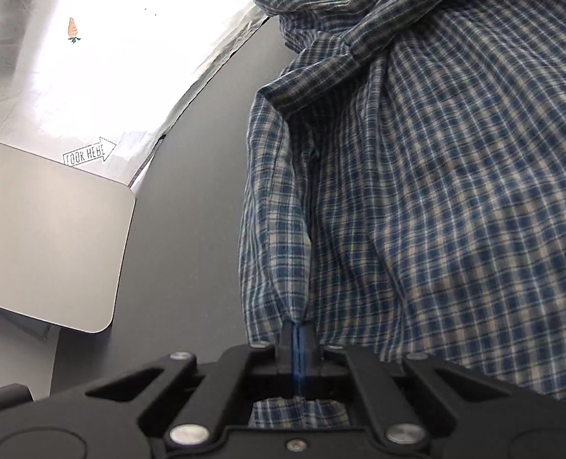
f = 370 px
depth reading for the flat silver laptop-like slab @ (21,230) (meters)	0.647
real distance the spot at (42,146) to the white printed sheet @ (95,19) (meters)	0.364
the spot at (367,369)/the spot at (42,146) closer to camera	spot at (367,369)
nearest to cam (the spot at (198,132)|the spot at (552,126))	spot at (552,126)
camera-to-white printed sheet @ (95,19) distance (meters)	0.592
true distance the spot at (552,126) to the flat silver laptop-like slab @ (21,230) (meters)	0.866
